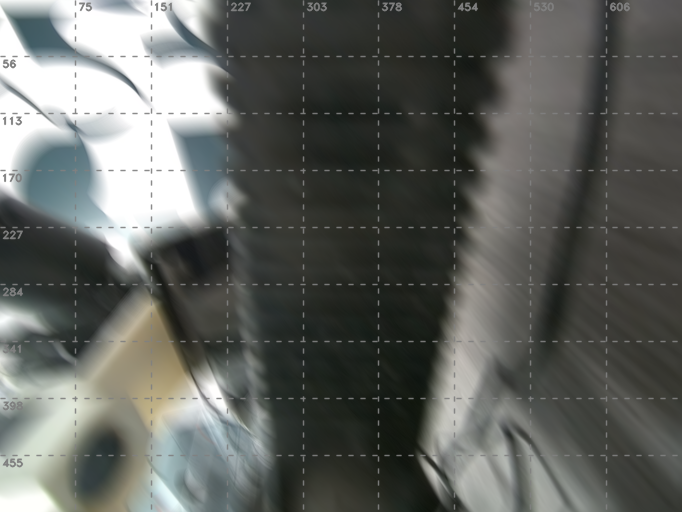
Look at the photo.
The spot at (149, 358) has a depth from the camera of 129 millimetres.
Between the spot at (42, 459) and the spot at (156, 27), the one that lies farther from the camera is the spot at (156, 27).
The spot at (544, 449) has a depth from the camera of 88 millimetres.
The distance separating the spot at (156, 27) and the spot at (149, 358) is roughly 554 millimetres.
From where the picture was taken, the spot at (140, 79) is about 496 millimetres away.
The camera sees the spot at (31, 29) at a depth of 445 millimetres.
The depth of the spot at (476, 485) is 134 millimetres.
